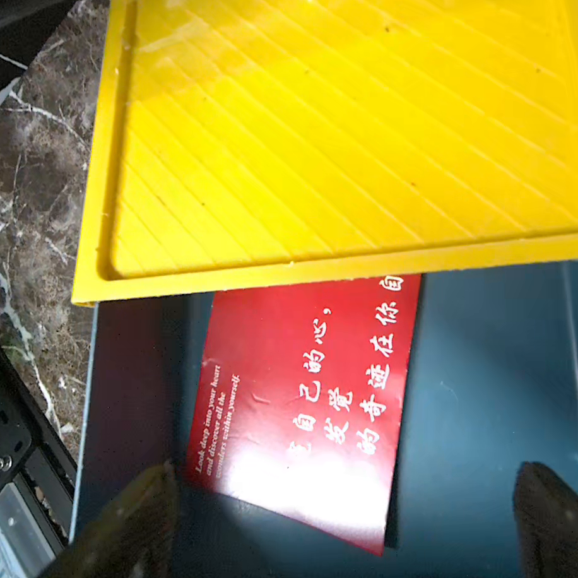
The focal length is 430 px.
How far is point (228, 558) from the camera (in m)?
0.188
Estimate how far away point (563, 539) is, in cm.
7.3
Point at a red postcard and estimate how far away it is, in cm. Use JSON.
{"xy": [307, 350], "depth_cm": 19.5}
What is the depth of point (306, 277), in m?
0.129
